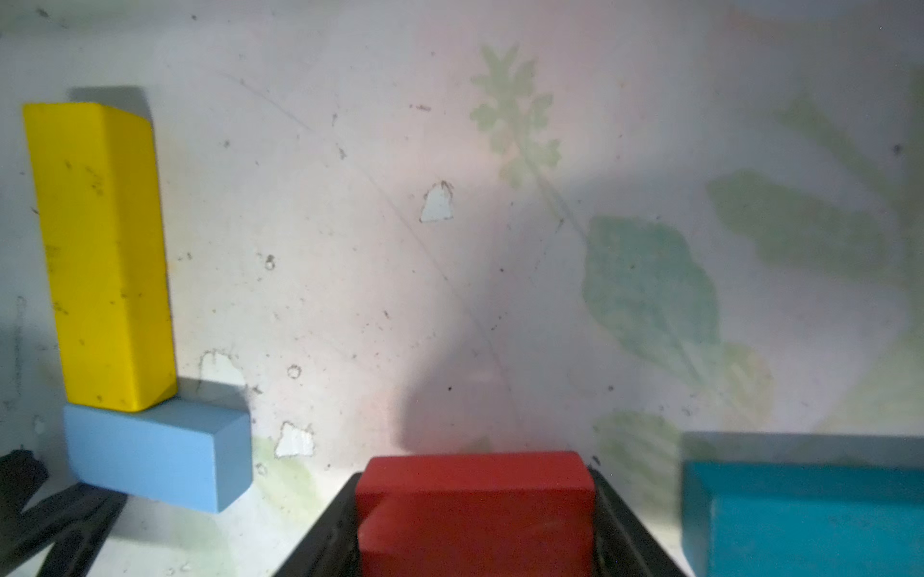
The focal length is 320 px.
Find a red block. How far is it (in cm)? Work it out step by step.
Pixel: (457, 515)
Edge pixels: (359, 514), (592, 514)
Size in the image = 592 − 359 = 233 px
Real size ≈ 5.8 cm
Distance from the camera = focal length × real size / size in the image = 320 × 5.8 / 233 = 8.0 cm
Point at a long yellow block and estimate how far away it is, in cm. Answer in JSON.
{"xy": [91, 143], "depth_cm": 9.5}
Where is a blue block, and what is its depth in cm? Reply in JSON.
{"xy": [171, 453], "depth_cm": 10.5}
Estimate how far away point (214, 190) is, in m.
0.106
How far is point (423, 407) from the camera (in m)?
0.106
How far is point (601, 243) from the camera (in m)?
0.091
